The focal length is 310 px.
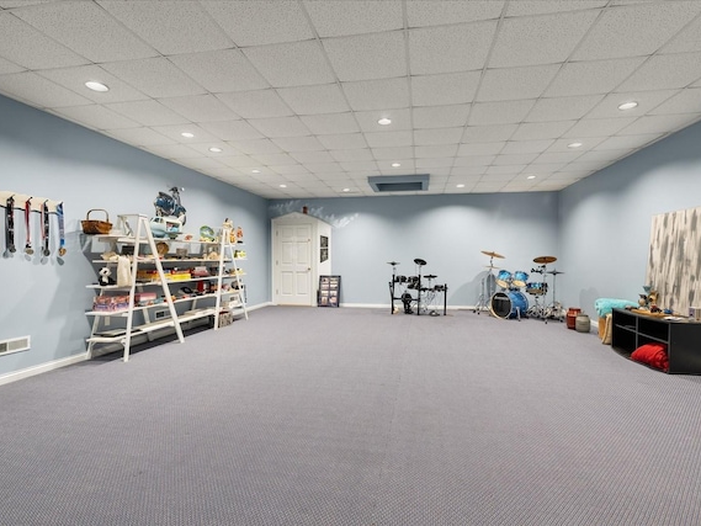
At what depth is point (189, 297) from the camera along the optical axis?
509 centimetres

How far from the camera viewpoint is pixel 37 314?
11.3 ft

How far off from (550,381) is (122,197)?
224 inches

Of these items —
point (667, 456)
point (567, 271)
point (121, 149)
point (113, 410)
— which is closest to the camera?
point (667, 456)

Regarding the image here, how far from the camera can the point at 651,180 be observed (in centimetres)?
413

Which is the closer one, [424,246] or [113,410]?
[113,410]

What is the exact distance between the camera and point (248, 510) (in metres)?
1.53

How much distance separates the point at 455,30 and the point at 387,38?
46cm

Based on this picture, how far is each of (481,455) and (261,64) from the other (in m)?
3.23

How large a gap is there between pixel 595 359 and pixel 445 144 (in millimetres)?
3313

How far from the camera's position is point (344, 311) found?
747cm

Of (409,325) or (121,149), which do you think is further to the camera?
(409,325)

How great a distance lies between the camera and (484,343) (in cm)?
453

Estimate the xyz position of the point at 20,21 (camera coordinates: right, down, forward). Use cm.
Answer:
(-214, -158, 213)

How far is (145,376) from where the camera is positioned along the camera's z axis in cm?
334

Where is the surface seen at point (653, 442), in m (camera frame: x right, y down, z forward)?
(2.00, 1.18, 2.00)

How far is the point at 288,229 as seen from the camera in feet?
27.5

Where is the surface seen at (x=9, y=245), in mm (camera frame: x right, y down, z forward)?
(-3326, -171, 3197)

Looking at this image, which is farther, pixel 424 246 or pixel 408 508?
pixel 424 246

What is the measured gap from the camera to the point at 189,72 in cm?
268

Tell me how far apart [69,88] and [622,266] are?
7169 millimetres

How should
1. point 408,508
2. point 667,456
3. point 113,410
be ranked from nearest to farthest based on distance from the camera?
point 408,508 < point 667,456 < point 113,410

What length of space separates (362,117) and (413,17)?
1487 mm
